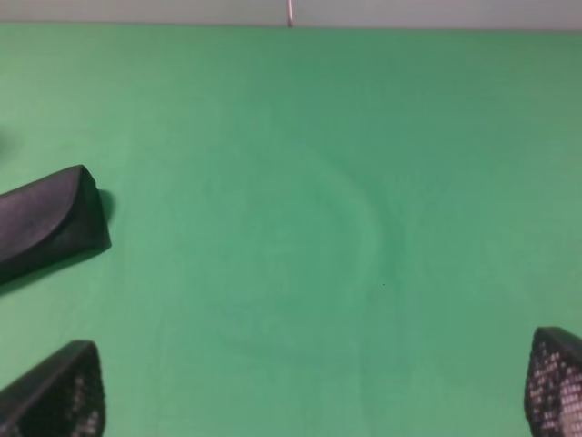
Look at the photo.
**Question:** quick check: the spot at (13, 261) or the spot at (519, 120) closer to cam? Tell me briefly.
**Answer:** The nearer one is the spot at (13, 261).

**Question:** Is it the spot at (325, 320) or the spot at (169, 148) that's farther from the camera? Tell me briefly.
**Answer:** The spot at (169, 148) is the more distant one.

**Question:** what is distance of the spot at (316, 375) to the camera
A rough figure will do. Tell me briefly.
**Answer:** Roughly 15 inches.

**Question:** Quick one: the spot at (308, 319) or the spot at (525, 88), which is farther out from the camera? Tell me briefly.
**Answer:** That's the spot at (525, 88).

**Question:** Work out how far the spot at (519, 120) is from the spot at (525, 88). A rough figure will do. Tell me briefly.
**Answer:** About 2 inches.

